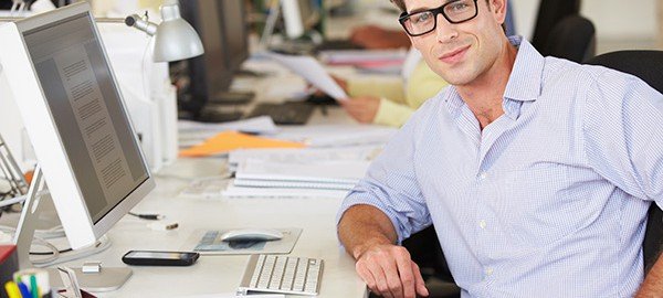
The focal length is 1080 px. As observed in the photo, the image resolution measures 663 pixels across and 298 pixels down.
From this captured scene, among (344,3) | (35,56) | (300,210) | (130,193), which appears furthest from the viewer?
(344,3)

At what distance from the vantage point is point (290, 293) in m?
1.63

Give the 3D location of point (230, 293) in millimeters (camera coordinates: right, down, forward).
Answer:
(-155, 222, 1657)

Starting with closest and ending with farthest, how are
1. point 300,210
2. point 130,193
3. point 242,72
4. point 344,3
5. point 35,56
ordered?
point 35,56 → point 130,193 → point 300,210 → point 242,72 → point 344,3

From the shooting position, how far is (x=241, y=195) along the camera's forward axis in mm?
2328

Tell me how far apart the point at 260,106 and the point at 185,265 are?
5.66 ft

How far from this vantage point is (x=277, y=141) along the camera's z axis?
9.14ft

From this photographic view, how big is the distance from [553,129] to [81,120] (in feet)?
2.45

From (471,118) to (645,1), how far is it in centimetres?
721

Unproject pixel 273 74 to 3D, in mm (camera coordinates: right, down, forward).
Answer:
(-237, -305, 4402)

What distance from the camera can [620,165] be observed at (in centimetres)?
166

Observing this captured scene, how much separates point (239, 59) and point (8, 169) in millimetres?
1927

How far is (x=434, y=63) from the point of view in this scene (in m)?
1.83

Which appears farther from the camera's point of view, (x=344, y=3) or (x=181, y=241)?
(x=344, y=3)

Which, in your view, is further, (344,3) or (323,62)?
(344,3)

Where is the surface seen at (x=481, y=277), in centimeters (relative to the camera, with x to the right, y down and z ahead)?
(26, 22, 185)

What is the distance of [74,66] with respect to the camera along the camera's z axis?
5.69ft

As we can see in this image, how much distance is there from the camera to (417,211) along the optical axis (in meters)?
2.03

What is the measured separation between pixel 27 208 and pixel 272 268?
40cm

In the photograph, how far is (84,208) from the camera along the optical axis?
1563mm

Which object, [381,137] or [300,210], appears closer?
[300,210]

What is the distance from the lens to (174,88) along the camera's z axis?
2672 millimetres

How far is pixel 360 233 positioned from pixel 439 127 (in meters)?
0.24
